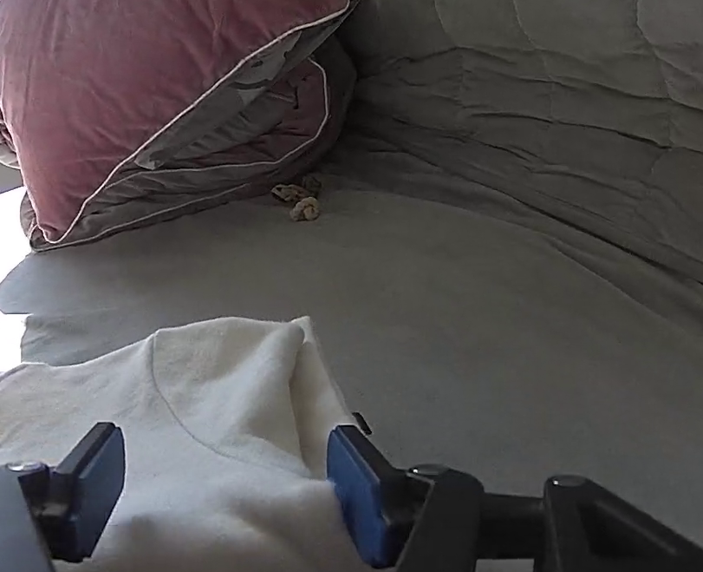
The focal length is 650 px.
pixel 32,216 minus the grey bed seen at 519,332 depth:
43 cm
range the grey bed seen at 519,332 to pixel 357,28:
58 cm
pixel 548,286 camera range:
38 cm
nearest pick (pixel 683,340, pixel 133,187):
pixel 683,340
range to pixel 626,463:
24 cm
farther one between pixel 357,28 and pixel 641,356:
pixel 357,28
